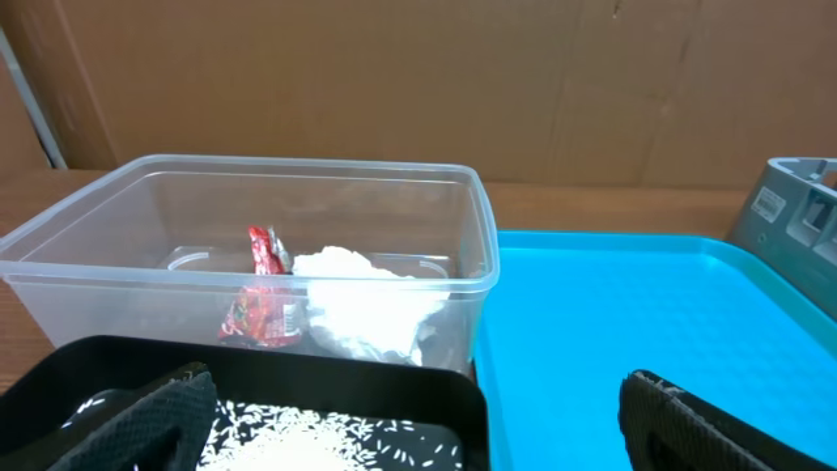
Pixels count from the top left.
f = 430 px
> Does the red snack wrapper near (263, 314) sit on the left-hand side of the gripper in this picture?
Yep.
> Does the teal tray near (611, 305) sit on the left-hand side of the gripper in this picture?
Nope.
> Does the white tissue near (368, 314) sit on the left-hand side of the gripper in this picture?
Yep.
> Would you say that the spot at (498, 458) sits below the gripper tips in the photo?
Yep.
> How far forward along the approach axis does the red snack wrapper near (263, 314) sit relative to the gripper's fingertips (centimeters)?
About 13.9 cm.
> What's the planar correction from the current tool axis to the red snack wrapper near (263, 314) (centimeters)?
9.5 cm to the left, 8.3 cm down.
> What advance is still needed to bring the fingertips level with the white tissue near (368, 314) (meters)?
About 0.139 m.
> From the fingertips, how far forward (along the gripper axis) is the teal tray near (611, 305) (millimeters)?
About 245 mm.
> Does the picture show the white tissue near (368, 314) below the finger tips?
Nope.
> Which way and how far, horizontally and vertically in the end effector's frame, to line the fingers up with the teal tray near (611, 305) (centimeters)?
17.2 cm to the right, 15.1 cm down.
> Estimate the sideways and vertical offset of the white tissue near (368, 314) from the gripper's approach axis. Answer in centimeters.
3.1 cm to the left, 8.3 cm down.
